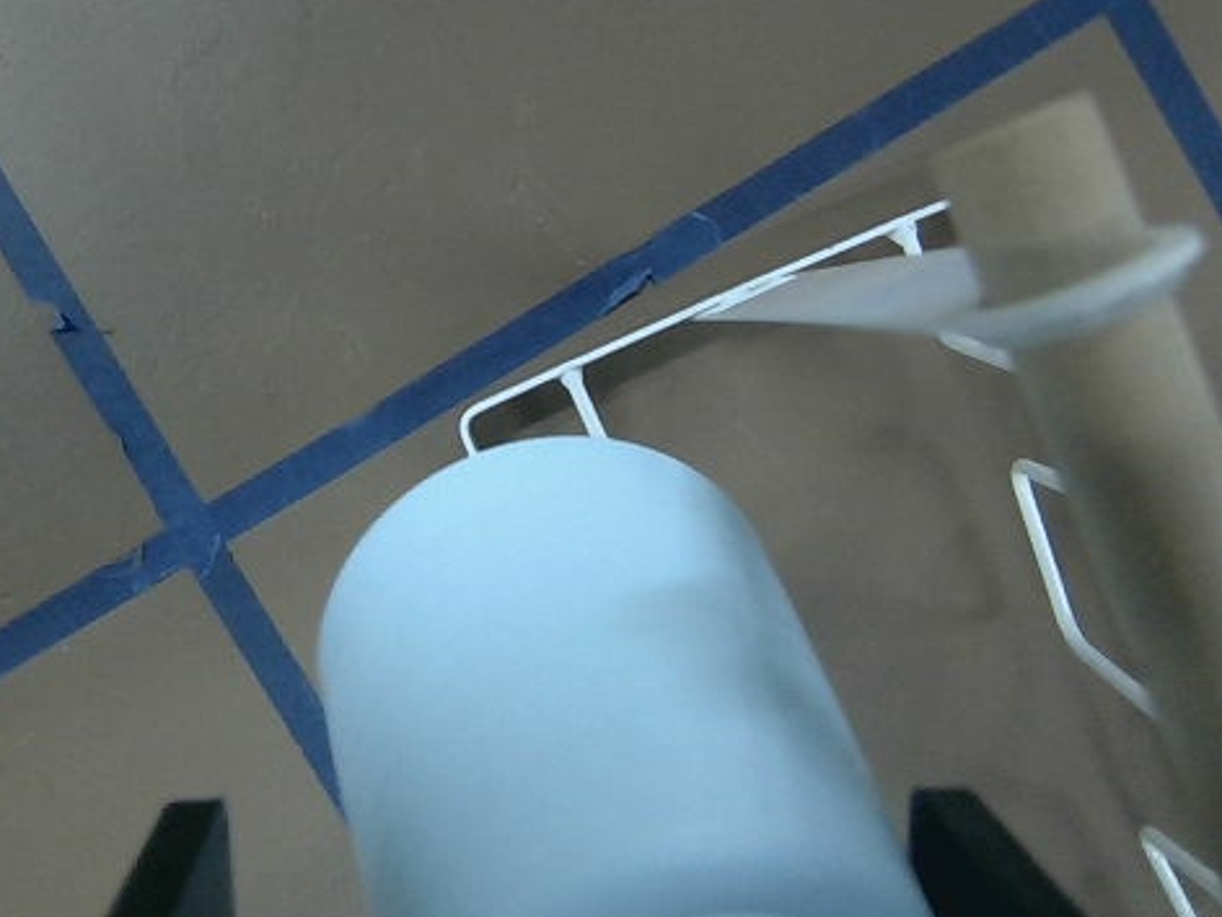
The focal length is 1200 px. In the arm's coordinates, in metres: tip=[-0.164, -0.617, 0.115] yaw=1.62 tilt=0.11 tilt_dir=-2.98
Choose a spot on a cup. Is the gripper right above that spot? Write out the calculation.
Cup: at (627, 736)
Spot straight below the gripper: (562, 830)
Error right in the picture ≈ 0.005 m
Error up in the picture ≈ 0.021 m
Picture right, in the arm's axes = (cos(yaw), sin(yaw)) = (cos(1.62), sin(1.62)) = (-0.049, 0.999)
Picture up, in the arm's axes = (-sin(yaw), cos(yaw)) = (-0.999, -0.049)
Move = error right × picture right + error up × picture up = 0.005 × (-0.049, 0.999) + 0.021 × (-0.999, -0.049) = (-0.021, 0.004) m
New position = tip + move = (-0.164, -0.617) + (-0.021, 0.004) = (-0.185, -0.613) m
Length of the move = √((-0.021)² + 0.004²) = 0.021 m
Lined up (within 0.02 m)? 0.021 ≥ 0.02, so no
